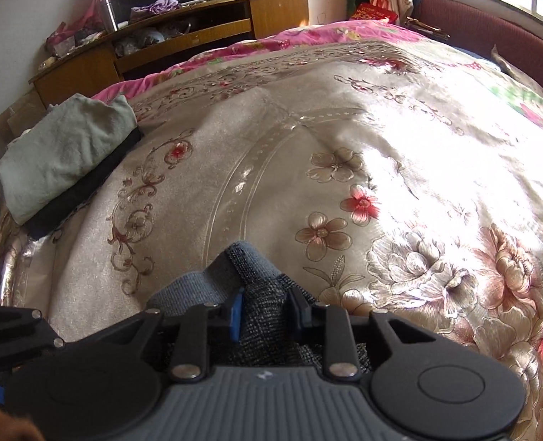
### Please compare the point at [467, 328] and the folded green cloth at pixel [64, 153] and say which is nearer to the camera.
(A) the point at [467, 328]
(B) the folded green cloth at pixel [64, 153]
A

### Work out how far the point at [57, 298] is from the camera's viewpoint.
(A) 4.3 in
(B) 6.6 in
B

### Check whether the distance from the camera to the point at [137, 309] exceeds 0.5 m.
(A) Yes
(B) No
B

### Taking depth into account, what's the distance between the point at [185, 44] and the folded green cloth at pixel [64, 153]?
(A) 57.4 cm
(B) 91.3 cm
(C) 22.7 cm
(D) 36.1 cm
B

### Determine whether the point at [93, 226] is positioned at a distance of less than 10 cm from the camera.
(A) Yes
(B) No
B

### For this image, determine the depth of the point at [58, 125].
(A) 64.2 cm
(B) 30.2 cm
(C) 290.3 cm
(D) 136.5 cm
B

